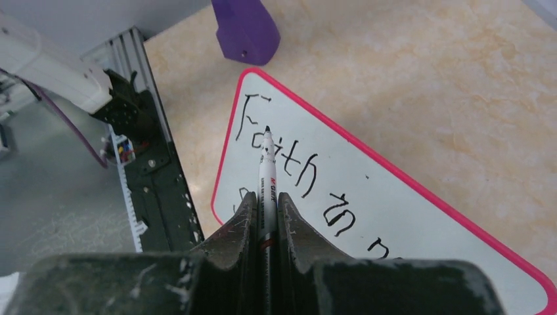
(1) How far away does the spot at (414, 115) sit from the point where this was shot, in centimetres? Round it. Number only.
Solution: 49
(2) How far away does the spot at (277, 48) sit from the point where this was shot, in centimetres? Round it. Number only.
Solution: 60
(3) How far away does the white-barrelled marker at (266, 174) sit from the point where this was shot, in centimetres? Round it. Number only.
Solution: 15
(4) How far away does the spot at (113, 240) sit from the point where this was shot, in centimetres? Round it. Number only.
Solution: 54
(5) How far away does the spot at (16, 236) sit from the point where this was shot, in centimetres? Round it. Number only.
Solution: 60
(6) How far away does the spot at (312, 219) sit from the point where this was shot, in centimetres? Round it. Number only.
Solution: 33
